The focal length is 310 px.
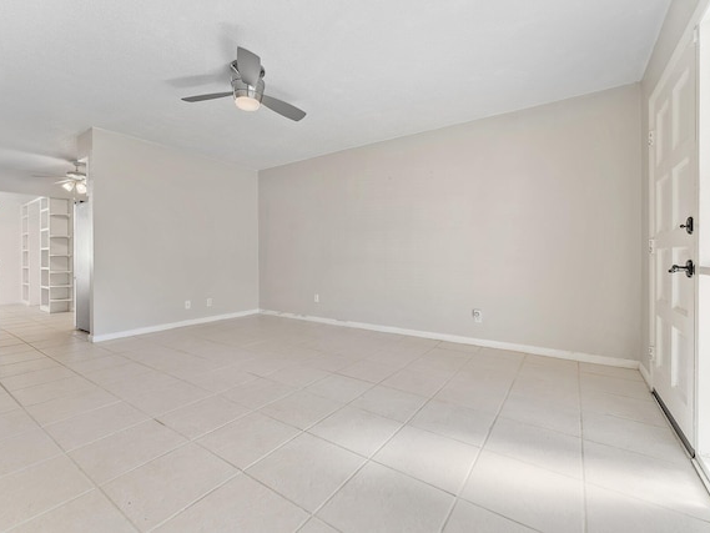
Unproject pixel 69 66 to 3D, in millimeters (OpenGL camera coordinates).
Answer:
(-2320, 1616, -2455)

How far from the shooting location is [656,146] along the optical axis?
7.81 ft

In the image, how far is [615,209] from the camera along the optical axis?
2971mm

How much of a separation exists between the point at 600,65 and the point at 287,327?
4396mm

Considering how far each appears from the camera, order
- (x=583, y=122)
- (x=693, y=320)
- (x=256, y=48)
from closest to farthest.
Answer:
(x=693, y=320) < (x=256, y=48) < (x=583, y=122)

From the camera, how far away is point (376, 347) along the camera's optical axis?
359 cm

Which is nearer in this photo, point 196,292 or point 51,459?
point 51,459

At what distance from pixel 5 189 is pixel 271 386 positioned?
639 centimetres

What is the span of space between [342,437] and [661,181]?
110 inches

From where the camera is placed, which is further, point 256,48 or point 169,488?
point 256,48

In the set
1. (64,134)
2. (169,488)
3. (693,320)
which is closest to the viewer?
(169,488)

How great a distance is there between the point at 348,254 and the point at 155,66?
9.92 feet

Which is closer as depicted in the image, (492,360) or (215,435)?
(215,435)

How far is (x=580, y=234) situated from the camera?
3.12 meters

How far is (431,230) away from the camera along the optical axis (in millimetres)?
3955

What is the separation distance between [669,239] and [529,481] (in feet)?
5.91

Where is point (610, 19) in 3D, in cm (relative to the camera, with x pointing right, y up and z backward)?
(168, 163, -213)

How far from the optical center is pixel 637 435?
6.15ft

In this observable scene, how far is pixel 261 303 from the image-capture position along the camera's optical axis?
5760 millimetres

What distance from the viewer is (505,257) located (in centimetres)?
348

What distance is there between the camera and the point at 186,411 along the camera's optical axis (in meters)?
2.06

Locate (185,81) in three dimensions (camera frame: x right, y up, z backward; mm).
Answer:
(-1513, 1638, -2728)

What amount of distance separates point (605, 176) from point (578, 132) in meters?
0.50
